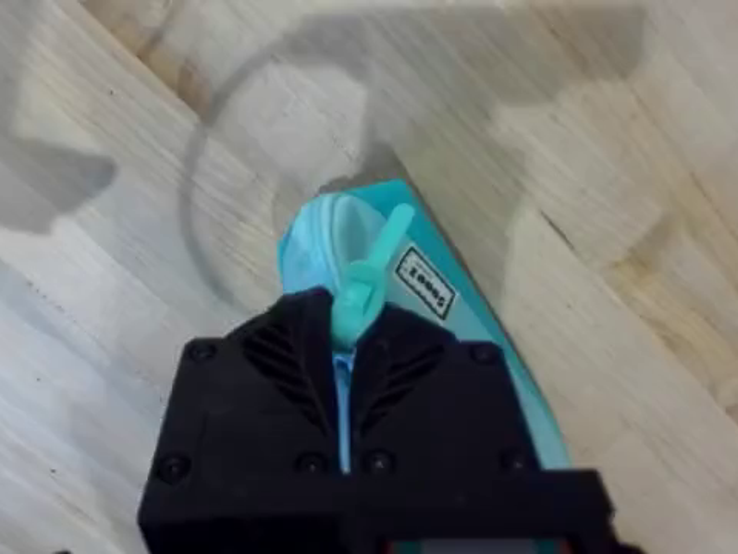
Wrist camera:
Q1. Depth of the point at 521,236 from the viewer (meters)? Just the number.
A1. 0.301

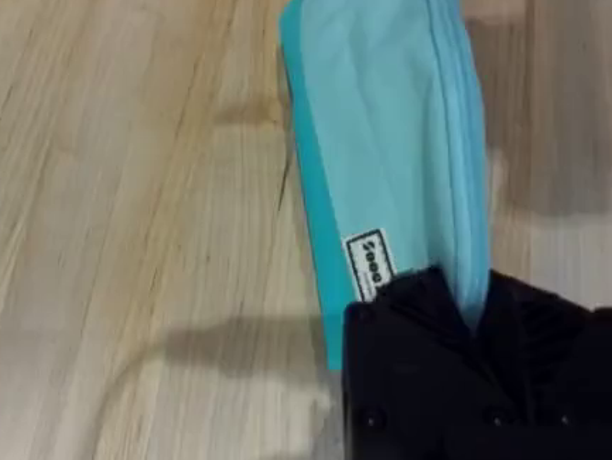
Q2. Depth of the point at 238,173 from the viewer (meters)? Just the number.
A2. 0.292

